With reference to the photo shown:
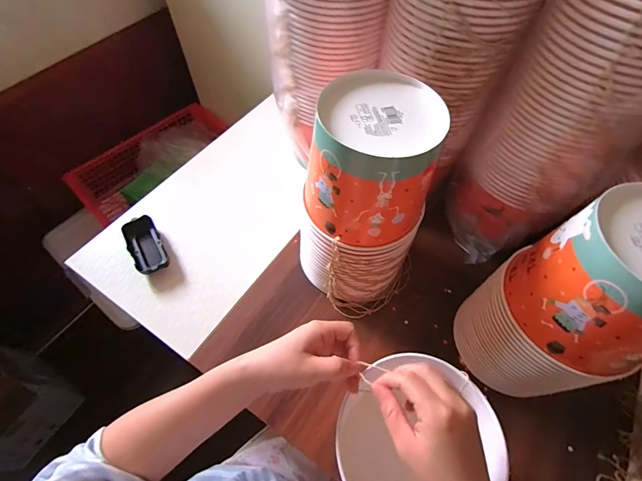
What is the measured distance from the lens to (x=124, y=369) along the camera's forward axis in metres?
1.214

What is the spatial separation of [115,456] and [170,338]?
19.2cm

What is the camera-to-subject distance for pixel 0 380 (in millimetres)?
894

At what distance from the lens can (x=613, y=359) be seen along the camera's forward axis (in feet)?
1.047

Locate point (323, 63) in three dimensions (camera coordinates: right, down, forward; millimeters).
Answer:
(3, -242, 459)

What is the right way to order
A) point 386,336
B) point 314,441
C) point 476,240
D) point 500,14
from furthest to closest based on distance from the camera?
point 476,240
point 386,336
point 314,441
point 500,14

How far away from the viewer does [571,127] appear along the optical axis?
0.368 meters

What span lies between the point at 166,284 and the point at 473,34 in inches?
21.34

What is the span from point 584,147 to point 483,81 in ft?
0.448

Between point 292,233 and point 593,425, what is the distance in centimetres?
51.8

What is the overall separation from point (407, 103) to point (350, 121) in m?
0.067

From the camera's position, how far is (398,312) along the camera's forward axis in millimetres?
542

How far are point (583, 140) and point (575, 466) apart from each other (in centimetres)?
40.9

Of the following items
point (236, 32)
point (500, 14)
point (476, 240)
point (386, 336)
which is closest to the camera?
point (500, 14)

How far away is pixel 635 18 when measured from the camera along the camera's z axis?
0.939 ft

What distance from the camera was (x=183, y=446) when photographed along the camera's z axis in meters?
0.352

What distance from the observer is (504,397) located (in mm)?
482

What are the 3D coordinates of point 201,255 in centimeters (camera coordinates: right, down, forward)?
(-20.7, 2.6, 58.4)

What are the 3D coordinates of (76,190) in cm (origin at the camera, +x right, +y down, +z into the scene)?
(-70.5, -14.5, 97.1)

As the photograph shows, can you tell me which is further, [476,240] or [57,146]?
[57,146]

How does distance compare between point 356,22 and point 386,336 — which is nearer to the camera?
point 356,22

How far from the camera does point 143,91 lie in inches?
40.30

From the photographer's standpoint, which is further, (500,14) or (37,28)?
(37,28)
